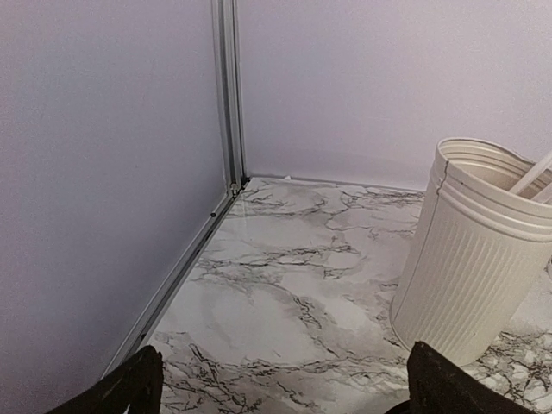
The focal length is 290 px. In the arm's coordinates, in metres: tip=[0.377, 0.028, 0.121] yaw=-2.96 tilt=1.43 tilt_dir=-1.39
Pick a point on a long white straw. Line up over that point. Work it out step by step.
Long white straw: pixel (533, 172)
Spot straight below the gripper: below the image
Gap right in the image ≈ 0.183 m
Gap up in the image ≈ 0.096 m
Image right, in the arm's axes = (cos(yaw), sin(yaw)) = (cos(-2.96), sin(-2.96)) = (-0.984, -0.181)
Image up, in the arm's axes = (-sin(yaw), cos(yaw)) = (0.181, -0.984)
Move = gap right × image right + gap up × image up = 0.183 × (-0.984, -0.181) + 0.096 × (0.181, -0.984) = (-0.163, -0.128) m
Goal = tip + move = (0.377, 0.028) + (-0.163, -0.128) = (0.214, -0.100) m
Distance to move = √((-0.163)² + (-0.128)²) = 0.207 m
Lined up already (within 0.02 m)? 0.207 ≥ 0.02, so no
